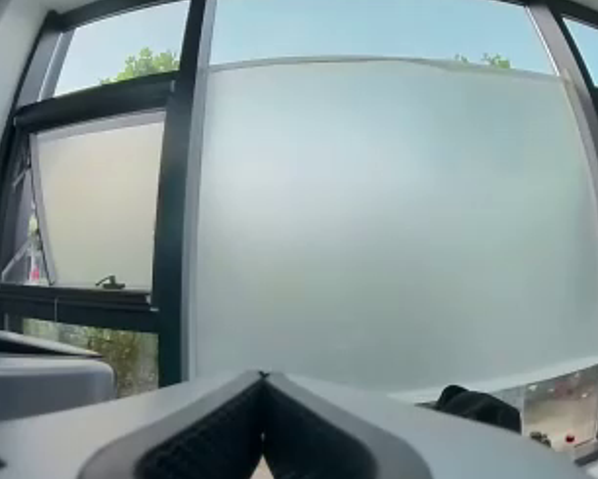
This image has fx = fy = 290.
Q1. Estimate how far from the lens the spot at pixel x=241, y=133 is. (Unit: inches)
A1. 39.4

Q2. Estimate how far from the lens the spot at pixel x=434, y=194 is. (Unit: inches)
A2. 37.8

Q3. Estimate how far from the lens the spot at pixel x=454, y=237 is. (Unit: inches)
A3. 37.0

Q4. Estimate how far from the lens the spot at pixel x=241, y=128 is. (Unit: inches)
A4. 39.6

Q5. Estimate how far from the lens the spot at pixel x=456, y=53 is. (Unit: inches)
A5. 42.4

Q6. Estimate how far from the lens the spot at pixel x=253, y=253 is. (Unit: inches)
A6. 37.0

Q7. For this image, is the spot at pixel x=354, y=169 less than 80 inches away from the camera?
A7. yes

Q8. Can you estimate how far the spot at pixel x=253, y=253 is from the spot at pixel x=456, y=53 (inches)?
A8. 46.6

